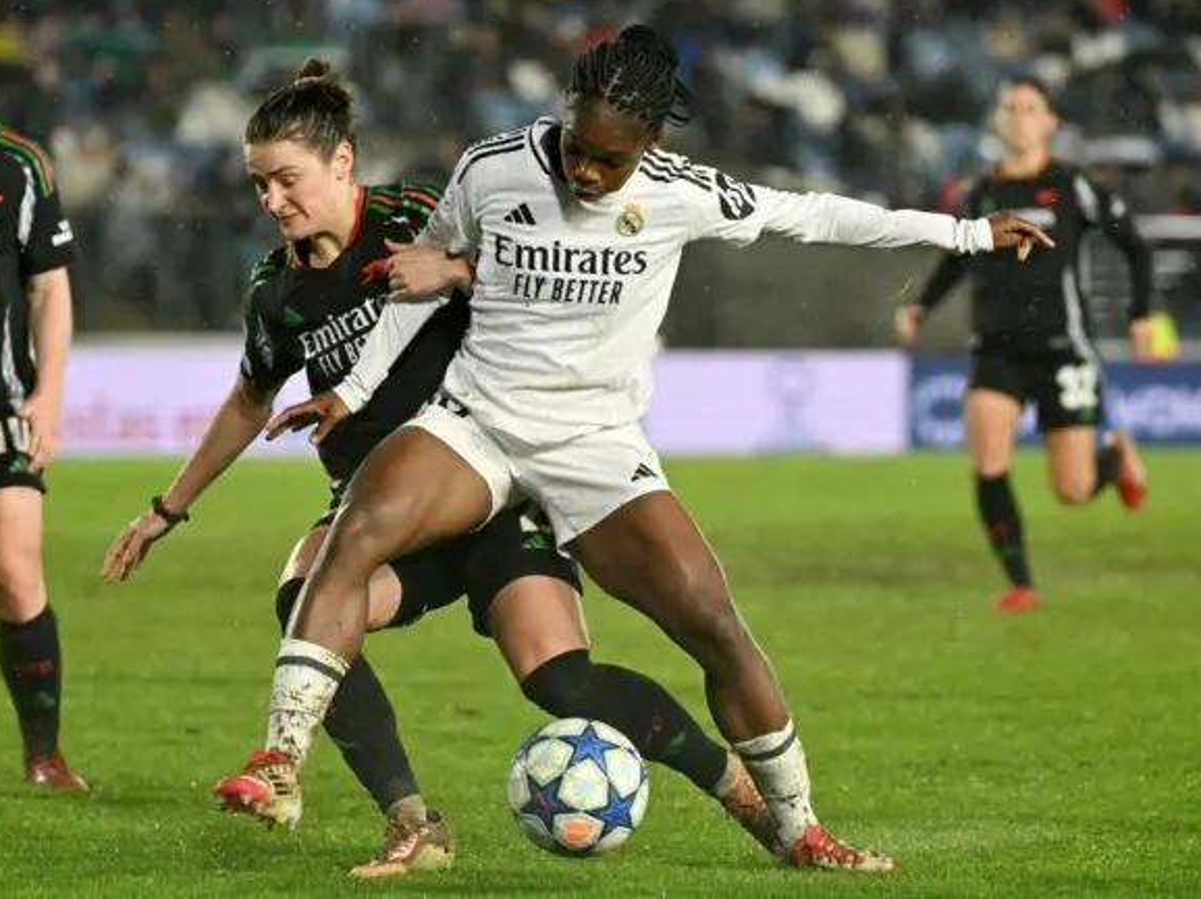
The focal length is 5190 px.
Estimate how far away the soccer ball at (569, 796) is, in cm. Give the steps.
Opposite edges: (507, 787), (649, 787)
True size ≈ 30.2 cm
Size in the image = 649 - 507 = 142 px
Distance = focal length * true size / size in the image = 5190 * 30.2 / 142 = 1103.8 cm
